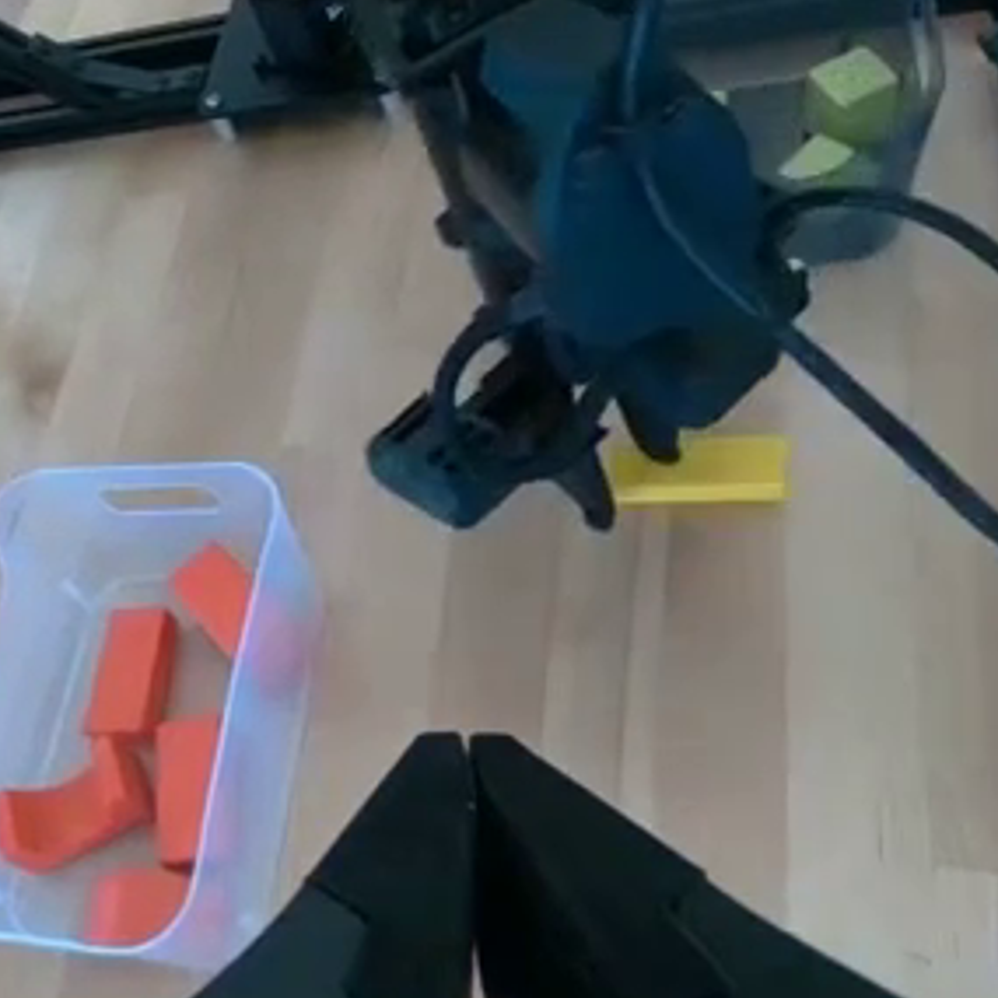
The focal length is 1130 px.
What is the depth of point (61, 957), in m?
0.474
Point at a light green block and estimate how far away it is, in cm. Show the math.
Location: (856, 82)
Edges: (807, 96), (901, 96)
Span in the image = 901 - 807 = 94 px
True span: about 4.2 cm
Distance = focal length * true span / span in the image = 1130 * 4.2 / 94 = 50.5 cm
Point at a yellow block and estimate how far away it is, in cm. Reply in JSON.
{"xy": [726, 470], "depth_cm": 47.9}
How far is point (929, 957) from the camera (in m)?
0.380
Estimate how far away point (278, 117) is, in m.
0.670
